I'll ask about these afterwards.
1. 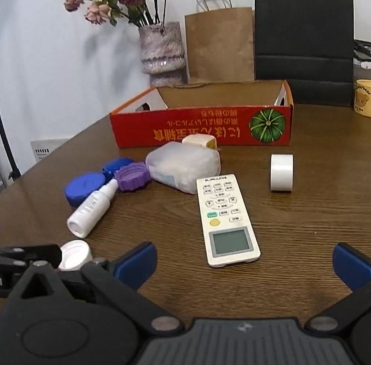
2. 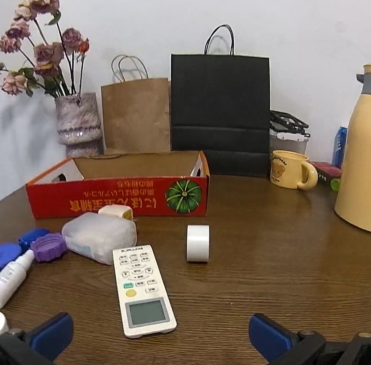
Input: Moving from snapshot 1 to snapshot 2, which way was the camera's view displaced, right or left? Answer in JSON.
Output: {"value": "right"}
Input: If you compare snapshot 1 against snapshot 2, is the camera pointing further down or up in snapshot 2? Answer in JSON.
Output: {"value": "up"}
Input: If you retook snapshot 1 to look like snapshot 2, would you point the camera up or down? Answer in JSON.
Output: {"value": "up"}
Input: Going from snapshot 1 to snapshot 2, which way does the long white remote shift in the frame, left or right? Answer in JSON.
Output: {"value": "left"}
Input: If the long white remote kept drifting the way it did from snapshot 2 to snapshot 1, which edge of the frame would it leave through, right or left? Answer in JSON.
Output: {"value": "right"}
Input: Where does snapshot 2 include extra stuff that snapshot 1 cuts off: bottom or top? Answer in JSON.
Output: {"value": "top"}
